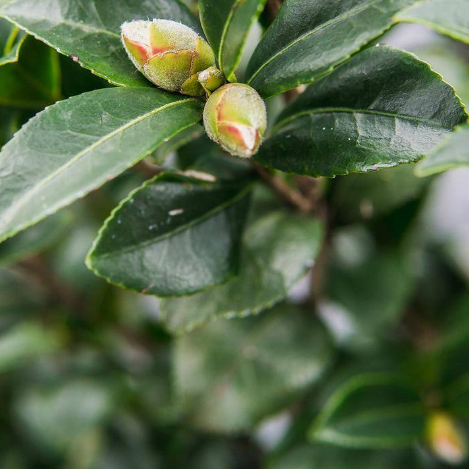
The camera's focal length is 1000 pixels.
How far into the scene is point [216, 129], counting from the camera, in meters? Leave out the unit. 0.190
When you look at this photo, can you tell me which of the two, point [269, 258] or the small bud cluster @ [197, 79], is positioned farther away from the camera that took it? point [269, 258]
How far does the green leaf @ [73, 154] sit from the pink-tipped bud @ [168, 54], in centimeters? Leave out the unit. 2.8
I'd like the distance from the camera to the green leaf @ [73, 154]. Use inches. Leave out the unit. 7.2
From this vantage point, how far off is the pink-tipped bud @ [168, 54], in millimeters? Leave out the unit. 194
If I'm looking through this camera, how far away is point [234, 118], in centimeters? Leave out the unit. 18.9
